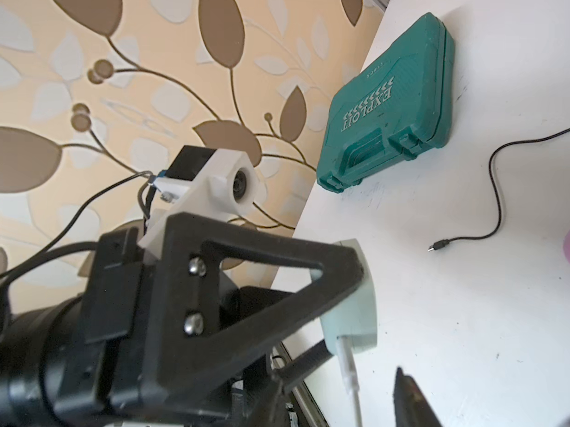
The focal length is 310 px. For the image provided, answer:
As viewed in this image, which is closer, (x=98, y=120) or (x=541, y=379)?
(x=541, y=379)

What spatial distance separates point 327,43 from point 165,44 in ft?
1.080

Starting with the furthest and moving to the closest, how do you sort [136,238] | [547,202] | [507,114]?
[507,114], [547,202], [136,238]

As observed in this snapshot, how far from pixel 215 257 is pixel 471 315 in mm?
251

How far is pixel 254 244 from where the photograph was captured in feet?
0.424

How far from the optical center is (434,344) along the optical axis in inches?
11.30

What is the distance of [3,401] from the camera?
0.157 meters

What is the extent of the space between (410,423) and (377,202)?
1.301ft

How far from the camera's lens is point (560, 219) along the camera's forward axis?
0.223 metres

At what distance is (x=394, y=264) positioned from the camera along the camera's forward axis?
37.4 centimetres

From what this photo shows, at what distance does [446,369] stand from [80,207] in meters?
0.627

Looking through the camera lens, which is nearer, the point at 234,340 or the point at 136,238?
the point at 234,340

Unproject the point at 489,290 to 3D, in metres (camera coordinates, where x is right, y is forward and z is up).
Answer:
(0.188, 0.255, -0.066)

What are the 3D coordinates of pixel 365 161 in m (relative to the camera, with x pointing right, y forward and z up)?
(0.124, 0.453, 0.073)

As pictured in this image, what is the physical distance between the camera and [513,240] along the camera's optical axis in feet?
0.826

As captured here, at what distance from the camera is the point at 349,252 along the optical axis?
0.123 metres

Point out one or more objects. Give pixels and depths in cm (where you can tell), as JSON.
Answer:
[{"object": "white plug", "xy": [347, 363], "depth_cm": 12.8}, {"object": "white cable", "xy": [356, 423]}]

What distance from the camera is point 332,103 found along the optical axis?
0.592m
